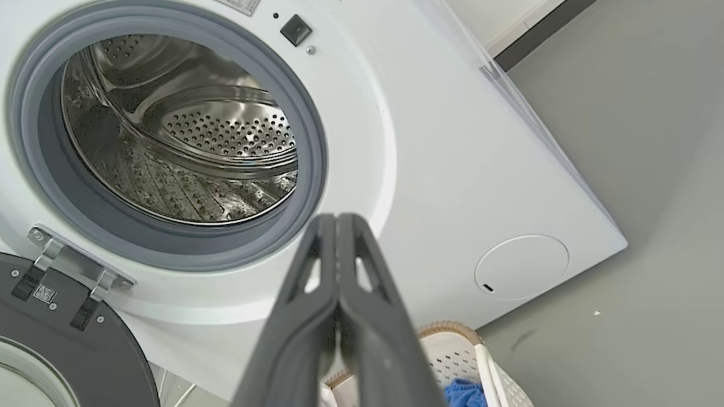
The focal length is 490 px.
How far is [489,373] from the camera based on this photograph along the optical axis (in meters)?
0.48

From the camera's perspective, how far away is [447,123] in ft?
1.62

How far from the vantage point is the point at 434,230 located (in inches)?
22.75

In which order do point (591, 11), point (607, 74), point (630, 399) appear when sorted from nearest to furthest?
point (630, 399) → point (607, 74) → point (591, 11)

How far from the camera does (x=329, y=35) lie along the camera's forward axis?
45.2cm

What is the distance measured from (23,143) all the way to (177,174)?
16.64 inches

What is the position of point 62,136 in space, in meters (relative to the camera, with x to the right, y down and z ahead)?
(-0.363, -0.082, 0.571)

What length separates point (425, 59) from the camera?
17.83 inches

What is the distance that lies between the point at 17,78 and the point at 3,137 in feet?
0.27

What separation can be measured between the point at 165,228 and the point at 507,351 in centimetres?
49.4

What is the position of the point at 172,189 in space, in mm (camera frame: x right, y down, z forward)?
(-356, -28, 902)

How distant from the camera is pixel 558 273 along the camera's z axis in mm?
634

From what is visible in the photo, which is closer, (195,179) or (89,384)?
(89,384)

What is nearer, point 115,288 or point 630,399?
point 630,399

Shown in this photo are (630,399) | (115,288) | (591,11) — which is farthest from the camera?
(591,11)

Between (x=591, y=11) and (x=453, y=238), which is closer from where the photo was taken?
(x=453, y=238)

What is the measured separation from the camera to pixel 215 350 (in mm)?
707

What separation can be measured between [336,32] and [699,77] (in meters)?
0.58

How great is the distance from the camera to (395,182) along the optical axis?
53.4 cm

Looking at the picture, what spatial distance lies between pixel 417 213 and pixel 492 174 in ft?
0.30

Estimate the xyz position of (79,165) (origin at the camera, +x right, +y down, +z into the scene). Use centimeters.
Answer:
(-36.0, -4.9, 60.2)

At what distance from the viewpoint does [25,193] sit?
21.89 inches

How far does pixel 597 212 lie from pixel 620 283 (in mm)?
115
